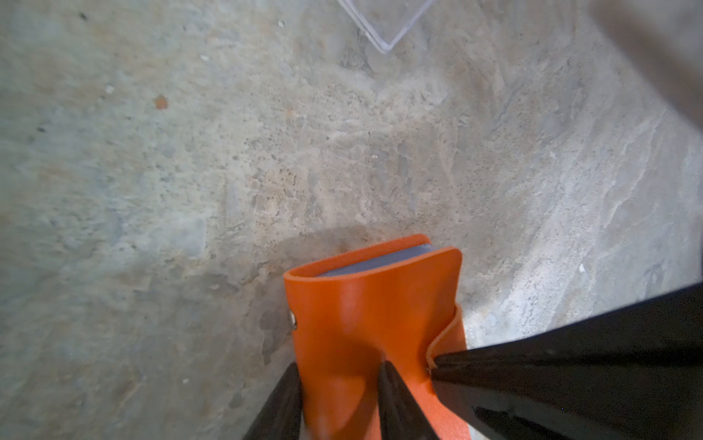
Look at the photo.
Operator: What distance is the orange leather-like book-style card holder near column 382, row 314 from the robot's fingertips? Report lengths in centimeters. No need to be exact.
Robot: About 3 cm
